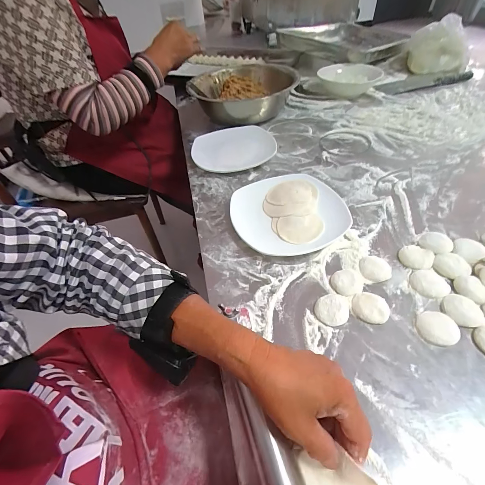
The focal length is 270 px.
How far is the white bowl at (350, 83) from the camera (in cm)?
79.3
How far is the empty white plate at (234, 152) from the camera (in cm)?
59.3
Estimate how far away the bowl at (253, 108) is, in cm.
72.6
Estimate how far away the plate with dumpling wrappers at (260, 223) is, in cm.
44.4
